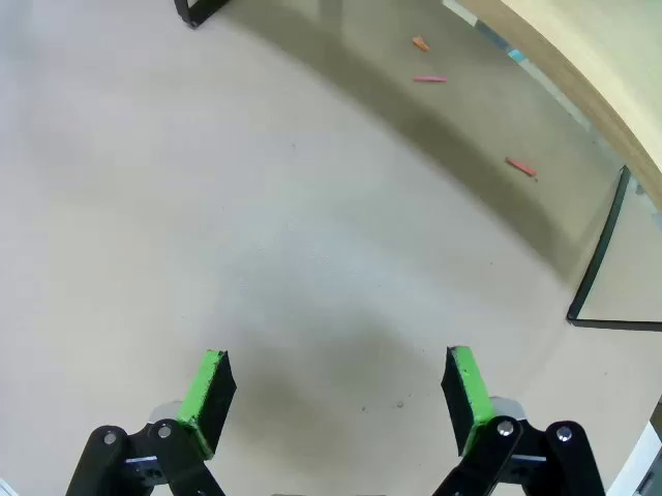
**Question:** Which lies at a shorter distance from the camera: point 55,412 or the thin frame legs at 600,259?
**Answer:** point 55,412

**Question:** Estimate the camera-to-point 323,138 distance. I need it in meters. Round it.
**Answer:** approx. 0.25 m

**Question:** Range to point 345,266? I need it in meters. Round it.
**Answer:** approx. 0.25 m

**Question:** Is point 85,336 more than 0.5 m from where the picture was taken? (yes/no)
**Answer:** no

